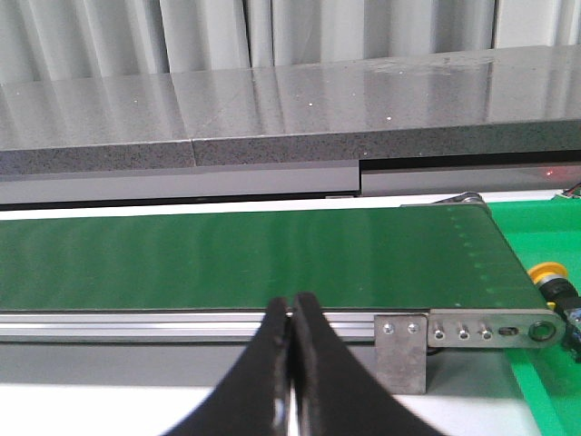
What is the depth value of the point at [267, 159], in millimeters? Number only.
599
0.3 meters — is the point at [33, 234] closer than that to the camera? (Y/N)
N
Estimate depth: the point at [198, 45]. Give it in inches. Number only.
48.3
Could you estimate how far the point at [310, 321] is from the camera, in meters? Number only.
0.097
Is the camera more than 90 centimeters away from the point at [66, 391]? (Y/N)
N
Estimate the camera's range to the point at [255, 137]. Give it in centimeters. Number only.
58.8
